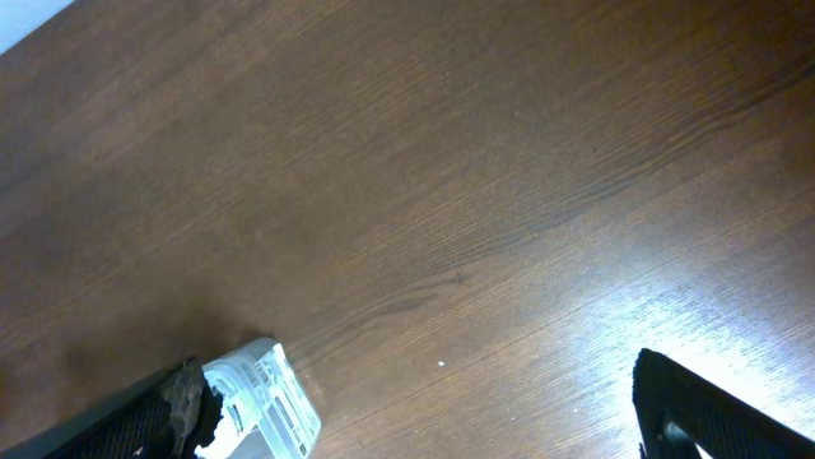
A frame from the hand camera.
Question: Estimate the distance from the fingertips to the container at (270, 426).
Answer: around 0.273 m

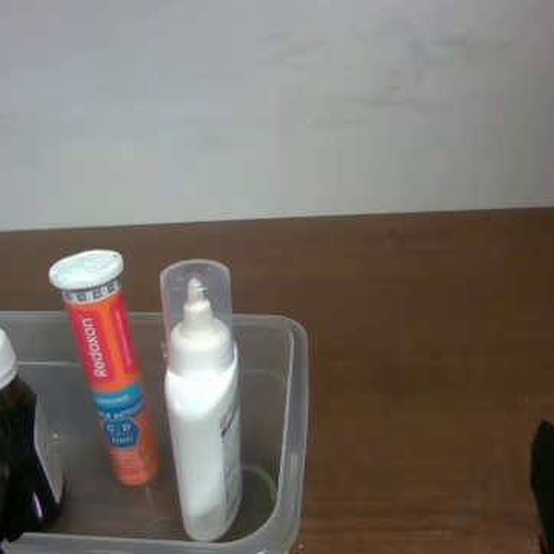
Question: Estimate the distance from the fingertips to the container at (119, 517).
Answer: around 0.219 m

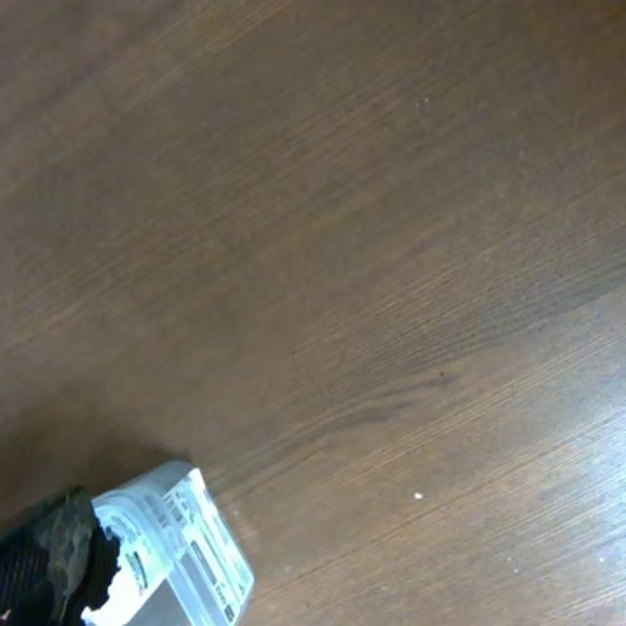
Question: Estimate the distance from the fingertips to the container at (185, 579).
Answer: around 0.273 m

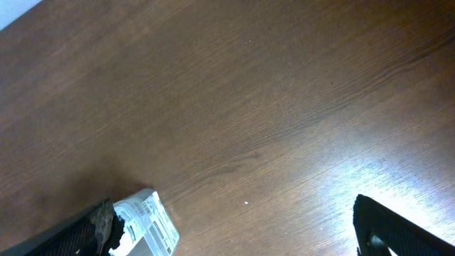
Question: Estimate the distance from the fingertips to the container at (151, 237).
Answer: around 0.272 m

